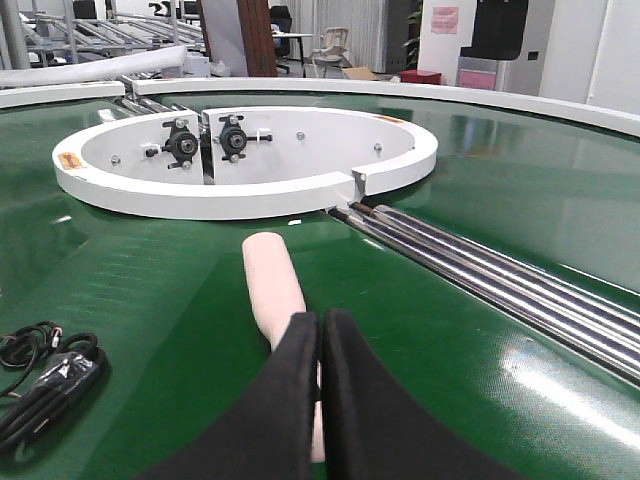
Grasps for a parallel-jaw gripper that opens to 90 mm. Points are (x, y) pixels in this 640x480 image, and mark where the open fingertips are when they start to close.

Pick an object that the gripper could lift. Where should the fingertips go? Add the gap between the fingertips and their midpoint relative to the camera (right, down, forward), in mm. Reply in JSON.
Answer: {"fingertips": [[235, 310], [309, 302]], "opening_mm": 60, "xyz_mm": [-39, 66, 396]}

